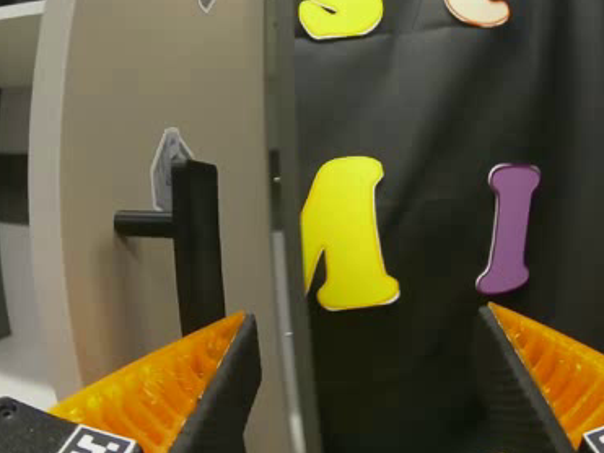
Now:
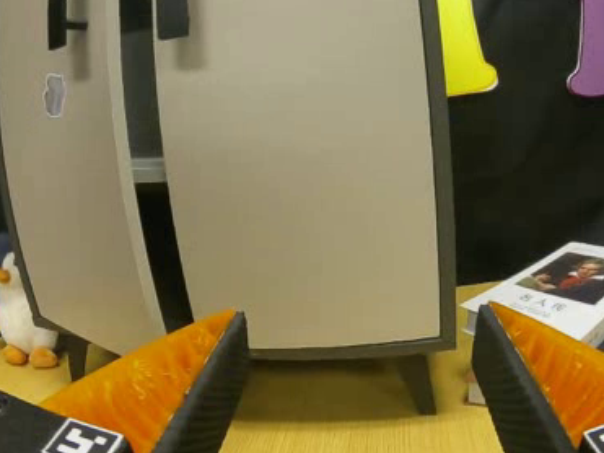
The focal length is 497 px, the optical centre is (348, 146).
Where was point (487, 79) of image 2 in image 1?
[387, 292]
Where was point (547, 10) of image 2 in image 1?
[458, 211]
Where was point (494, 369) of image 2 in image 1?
on the gripper
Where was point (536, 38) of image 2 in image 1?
[443, 241]
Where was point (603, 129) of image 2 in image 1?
hidden
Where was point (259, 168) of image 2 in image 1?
out of view
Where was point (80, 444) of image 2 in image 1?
on the gripper
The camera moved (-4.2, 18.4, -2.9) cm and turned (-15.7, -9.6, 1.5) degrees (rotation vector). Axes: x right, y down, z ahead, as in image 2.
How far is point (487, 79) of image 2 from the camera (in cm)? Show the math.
Same point in image 1: (387, 292)
Lens distortion: too large to triangulate
Estimated depth ≈ 85.6 cm
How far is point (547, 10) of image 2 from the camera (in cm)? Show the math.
Same point in image 1: (458, 211)
Lens distortion: too large to triangulate
Estimated depth ≈ 83.2 cm
